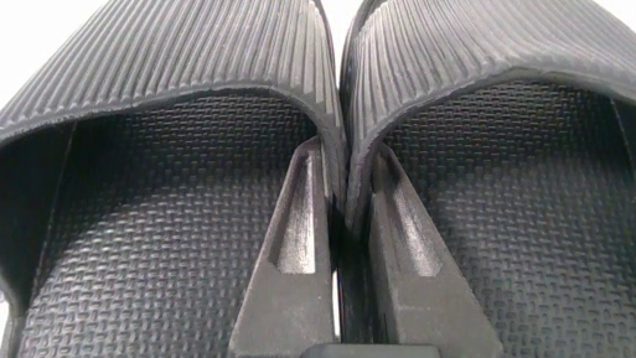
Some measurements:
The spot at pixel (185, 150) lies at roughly 12 cm from the camera.
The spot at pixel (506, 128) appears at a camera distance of 12 cm.
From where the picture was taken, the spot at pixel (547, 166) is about 12 cm away.
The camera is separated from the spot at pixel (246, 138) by 12 cm.
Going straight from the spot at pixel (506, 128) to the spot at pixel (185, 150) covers 10 cm.
